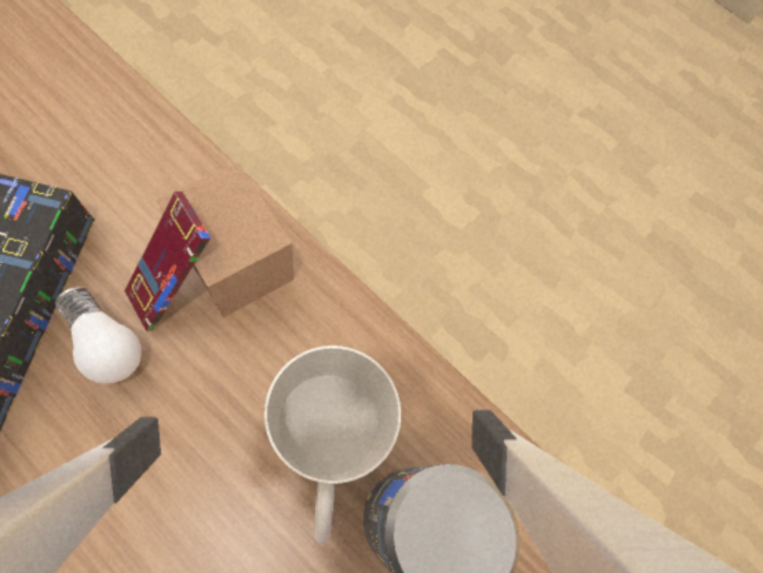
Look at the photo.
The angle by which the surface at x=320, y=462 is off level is 0 degrees.
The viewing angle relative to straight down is 24 degrees.
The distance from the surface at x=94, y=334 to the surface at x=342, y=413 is 189 mm.
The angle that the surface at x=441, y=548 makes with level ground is 0 degrees.
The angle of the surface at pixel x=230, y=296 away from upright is 0 degrees.
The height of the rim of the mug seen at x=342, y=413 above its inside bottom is 69 mm.
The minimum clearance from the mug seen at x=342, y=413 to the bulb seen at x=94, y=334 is 108 mm.
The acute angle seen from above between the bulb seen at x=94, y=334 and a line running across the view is 51 degrees.
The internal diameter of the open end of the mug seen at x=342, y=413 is 83 mm.
